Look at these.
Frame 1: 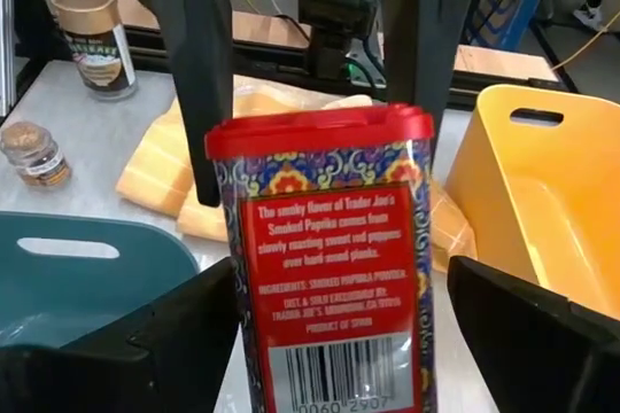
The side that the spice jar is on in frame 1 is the left.
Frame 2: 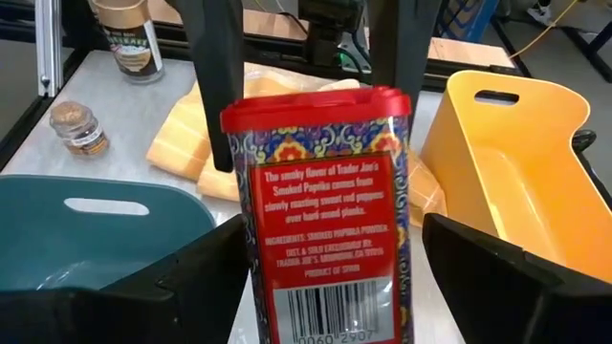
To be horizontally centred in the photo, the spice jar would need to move right.
